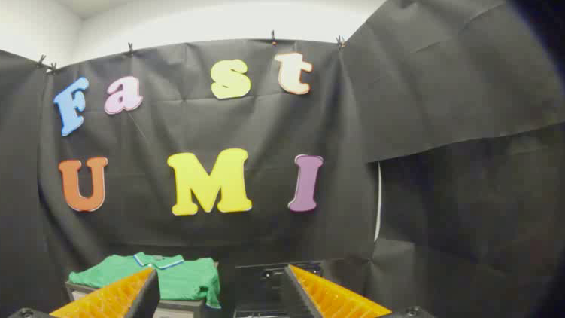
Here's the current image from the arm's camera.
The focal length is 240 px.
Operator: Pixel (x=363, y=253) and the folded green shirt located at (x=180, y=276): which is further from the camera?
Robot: Probably pixel (x=363, y=253).
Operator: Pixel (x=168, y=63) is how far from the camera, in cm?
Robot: The depth is 108.0 cm.
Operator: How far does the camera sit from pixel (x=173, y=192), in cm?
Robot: 99.2 cm, roughly.
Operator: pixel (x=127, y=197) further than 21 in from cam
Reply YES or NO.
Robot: YES.
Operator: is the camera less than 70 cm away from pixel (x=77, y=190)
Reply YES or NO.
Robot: NO.
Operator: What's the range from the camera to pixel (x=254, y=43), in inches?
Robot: I'd estimate 46.8 in.
